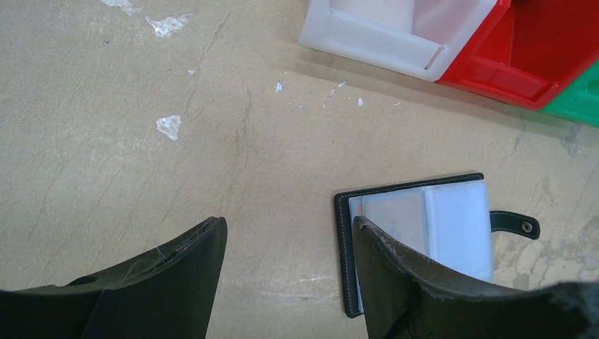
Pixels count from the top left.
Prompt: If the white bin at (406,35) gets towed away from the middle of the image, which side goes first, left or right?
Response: right

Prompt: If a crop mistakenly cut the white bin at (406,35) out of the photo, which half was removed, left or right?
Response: right

